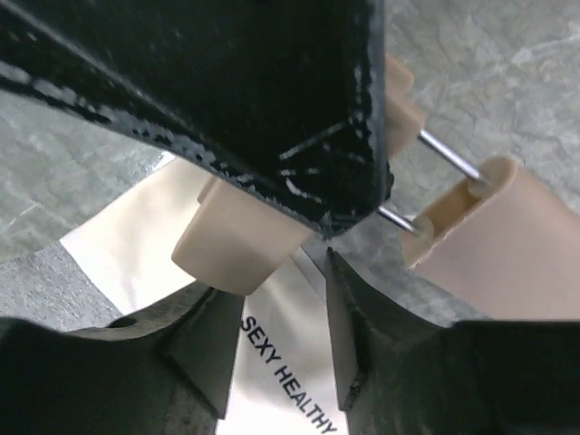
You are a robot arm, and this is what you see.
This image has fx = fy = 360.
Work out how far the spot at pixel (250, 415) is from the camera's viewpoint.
I'd say 16.0 centimeters.

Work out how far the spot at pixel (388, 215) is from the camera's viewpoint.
I'd say 7.5 centimeters.

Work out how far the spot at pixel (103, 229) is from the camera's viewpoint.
I'd say 15.2 centimeters.

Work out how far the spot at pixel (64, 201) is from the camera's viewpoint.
I'd say 15.5 centimeters.

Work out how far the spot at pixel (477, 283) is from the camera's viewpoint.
I'd say 7.3 centimeters.

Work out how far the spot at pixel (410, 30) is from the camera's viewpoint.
I'd say 13.8 centimeters.

